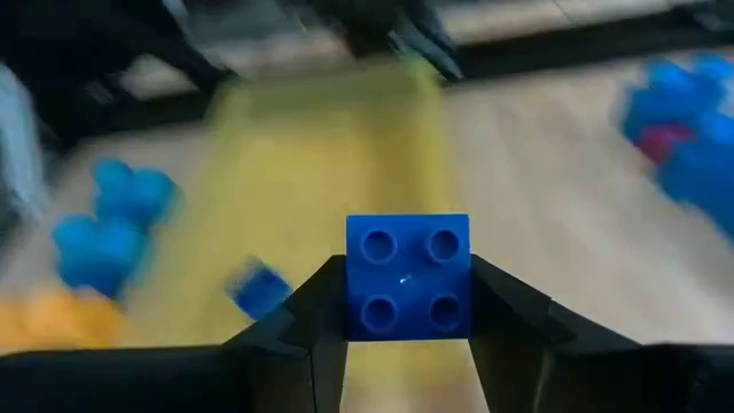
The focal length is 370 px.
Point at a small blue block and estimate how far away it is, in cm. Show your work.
Location: (260, 291)
Edge pixels: (240, 308), (276, 272)
Span in pixels = sqrt((276 - 240)**2 + (308 - 272)**2) = 51 px
Actual span ~ 3.3 cm
Distance = focal length * actual span / span in pixels = 370 * 3.3 / 51 = 23.9 cm
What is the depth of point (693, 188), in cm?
26.2
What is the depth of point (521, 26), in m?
0.467
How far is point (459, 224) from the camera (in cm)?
9.2
